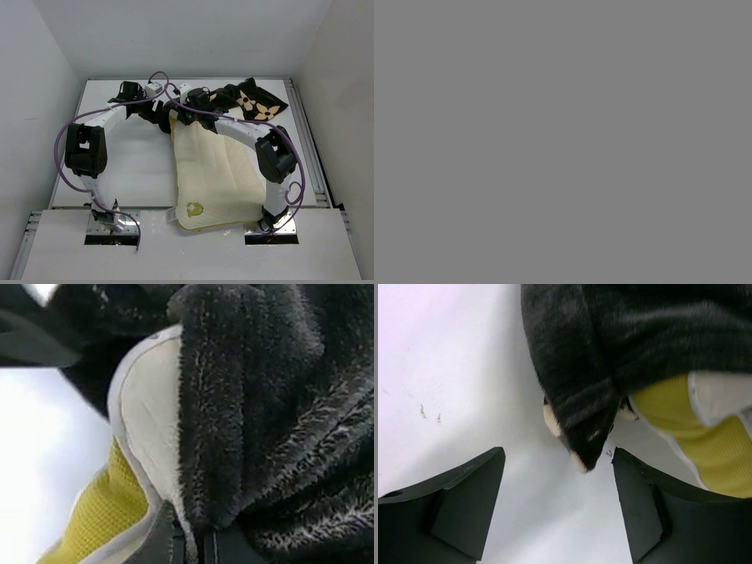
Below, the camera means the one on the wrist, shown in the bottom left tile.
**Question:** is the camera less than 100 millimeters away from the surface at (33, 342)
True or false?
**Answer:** False.

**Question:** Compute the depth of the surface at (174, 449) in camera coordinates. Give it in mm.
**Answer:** 134 millimeters.

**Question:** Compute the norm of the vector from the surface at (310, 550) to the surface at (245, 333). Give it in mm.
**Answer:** 55 millimeters.

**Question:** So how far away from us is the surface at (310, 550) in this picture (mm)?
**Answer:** 136 millimeters.

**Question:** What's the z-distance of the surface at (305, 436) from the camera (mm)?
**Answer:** 133 millimeters.

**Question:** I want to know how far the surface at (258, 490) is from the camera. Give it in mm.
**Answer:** 129 millimeters.

